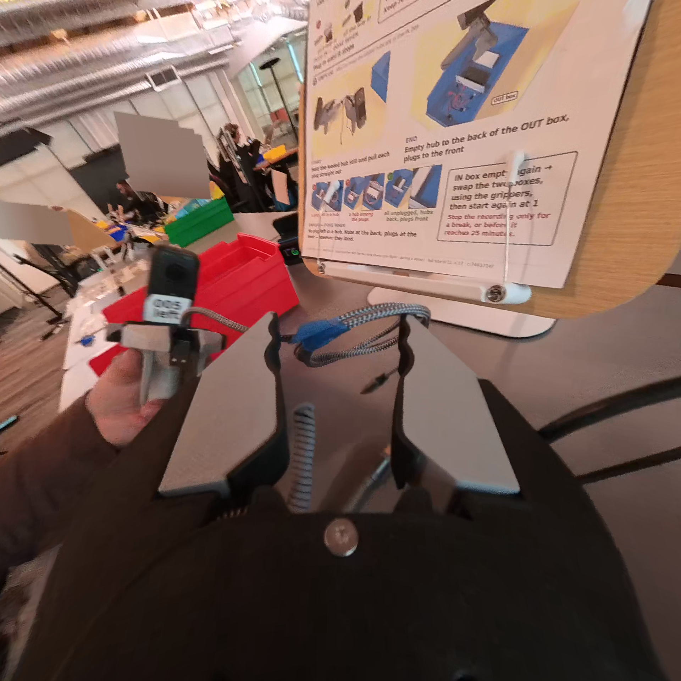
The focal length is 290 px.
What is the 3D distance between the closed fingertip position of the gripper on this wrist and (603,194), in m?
0.168

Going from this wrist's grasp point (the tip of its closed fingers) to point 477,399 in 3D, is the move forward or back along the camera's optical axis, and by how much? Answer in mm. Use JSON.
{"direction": "back", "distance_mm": 69}

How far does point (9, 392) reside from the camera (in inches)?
111.99

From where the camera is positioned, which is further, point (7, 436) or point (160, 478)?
point (7, 436)

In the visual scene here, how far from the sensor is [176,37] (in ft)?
15.153

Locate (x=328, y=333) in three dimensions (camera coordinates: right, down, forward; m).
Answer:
(-0.006, -0.003, 0.139)

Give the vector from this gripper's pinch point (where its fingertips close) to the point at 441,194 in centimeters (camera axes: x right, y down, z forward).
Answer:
(8.2, -10.4, 7.9)

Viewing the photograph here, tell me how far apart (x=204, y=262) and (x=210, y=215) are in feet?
2.661

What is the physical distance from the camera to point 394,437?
3.00 inches

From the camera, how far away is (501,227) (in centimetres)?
20.4

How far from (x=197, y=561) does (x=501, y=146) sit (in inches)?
10.35

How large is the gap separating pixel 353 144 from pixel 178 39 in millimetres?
6979

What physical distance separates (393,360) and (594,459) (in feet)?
0.575

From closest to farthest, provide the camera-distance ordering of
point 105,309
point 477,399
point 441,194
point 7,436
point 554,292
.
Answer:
point 477,399
point 554,292
point 441,194
point 105,309
point 7,436

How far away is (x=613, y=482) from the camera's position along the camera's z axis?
0.175 m

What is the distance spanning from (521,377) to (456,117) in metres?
0.213

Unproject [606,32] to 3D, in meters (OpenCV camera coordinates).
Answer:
(0.138, -0.160, 0.148)

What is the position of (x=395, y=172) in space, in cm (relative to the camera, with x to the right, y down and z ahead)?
(4.9, -15.2, 25.8)

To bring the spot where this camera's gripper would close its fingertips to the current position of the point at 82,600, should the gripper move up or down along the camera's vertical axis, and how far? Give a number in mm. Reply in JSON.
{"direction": "down", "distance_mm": 55}

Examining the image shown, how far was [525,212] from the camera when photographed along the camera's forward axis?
193 millimetres

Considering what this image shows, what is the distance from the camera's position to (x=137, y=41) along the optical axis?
171.96 inches

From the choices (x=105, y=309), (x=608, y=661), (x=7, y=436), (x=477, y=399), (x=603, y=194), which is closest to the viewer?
(x=608, y=661)

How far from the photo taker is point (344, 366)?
0.333 meters

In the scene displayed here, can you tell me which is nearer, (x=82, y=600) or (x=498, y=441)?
(x=82, y=600)

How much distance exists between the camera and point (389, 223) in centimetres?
27.1

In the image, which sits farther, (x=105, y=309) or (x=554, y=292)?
(x=105, y=309)

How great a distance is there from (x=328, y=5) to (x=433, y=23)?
14.2 centimetres
